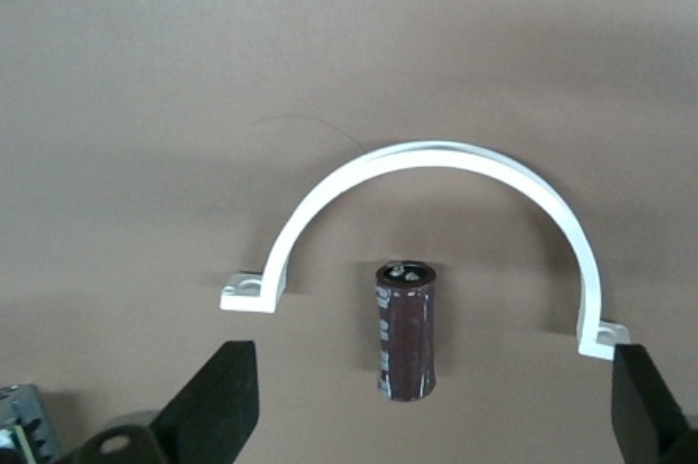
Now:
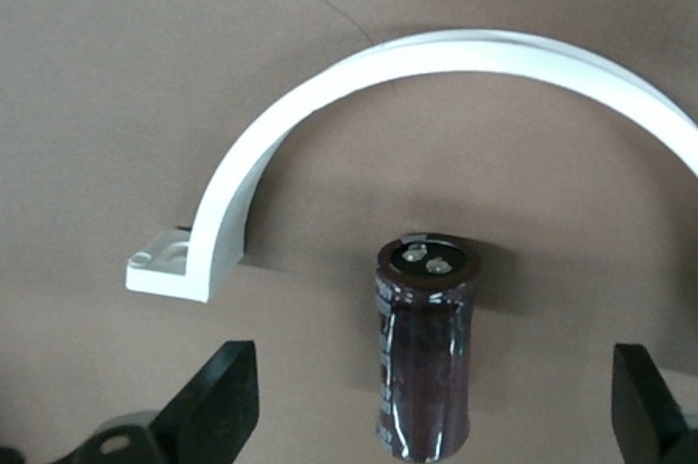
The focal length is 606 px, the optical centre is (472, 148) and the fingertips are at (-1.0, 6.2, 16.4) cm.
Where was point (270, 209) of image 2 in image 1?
[304, 255]
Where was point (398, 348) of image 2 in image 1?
[392, 327]
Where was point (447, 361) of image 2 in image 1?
[421, 332]
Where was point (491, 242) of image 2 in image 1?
[440, 262]
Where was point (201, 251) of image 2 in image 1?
[271, 281]
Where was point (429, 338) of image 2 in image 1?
[410, 319]
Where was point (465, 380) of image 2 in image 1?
[431, 345]
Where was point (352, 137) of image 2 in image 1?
[355, 208]
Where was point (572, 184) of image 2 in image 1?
[486, 225]
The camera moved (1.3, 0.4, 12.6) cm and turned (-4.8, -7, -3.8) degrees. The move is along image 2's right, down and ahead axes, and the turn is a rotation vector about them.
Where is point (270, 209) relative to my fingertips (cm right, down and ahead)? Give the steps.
In image 1: (304, 255)
Lens distortion: small
Corrected for the turn = (304, 255) rotated by (4.8, 7, 3.8) degrees = (378, 193)
Shift in x = 378 - 270 = 108 px
Pixels from centre = 378 - 472 = -94 px
Depth = (focal length * move right - pixels from centre * move ahead) / shift = (606 * 1.3 - (-94) * 12.6) / 108 = (787.8 - (-1184.4)) / 108 = 1972.2 / 108 = 18.3 cm
Right of the camera = (x - centre x) * depth / focal length = (270 - 472) * 18.3 / 606 = -6.1 cm
Down from the camera = (y - centre y) * depth / focal length = (209 - 148) * 18.3 / 606 = 1.8 cm
From the fingertips = (right, down, depth) - fingertips = (-6.1, 1.8, 18.3) - (-1.0, 6.2, 16.4) = (-5.1, -4.4, 1.9) cm
If I closed now, would that point be between the fingertips? no
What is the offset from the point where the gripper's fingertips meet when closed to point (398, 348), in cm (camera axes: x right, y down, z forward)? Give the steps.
In image 1: (392, 327)
Lens distortion: small
Corrected for the turn = (392, 327) rotated by (4.8, 7, 3.8) degrees = (458, 269)
Shift in y = 269 - 348 = -79 px
Pixels from centre = 269 - 148 = 121 px
Depth = (focal length * move down - pixels from centre * move ahead) / shift = (606 * 0.4 - 121 * 12.6) / (-79) = (242.4 - 1524.6) / (-79) = -1282.2 / (-79) = 16.2 cm
Right of the camera = (x - centre x) * depth / focal length = (398 - 472) * 16.2 / 606 = -2.0 cm
Down from the camera = (y - centre y) * depth / focal length = (348 - 148) * 16.2 / 606 = 5.3 cm
From the fingertips = (right, down, depth) - fingertips = (-2.0, 5.3, 16.2) - (-1.0, 6.2, 16.4) = (-1.0, -0.9, -0.2) cm
If I closed now, would that point be between the fingertips? yes
